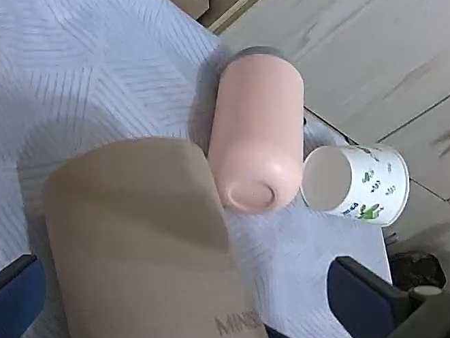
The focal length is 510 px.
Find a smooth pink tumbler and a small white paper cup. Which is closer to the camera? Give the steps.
Smooth pink tumbler: pixel (256, 143), depth ≈ 28.7 cm
Small white paper cup: pixel (363, 182), depth ≈ 36.3 cm
Depths: 28.7 < 36.3
Answer: smooth pink tumbler
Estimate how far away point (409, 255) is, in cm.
127.6
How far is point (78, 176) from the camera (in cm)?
18.5
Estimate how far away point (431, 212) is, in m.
1.101
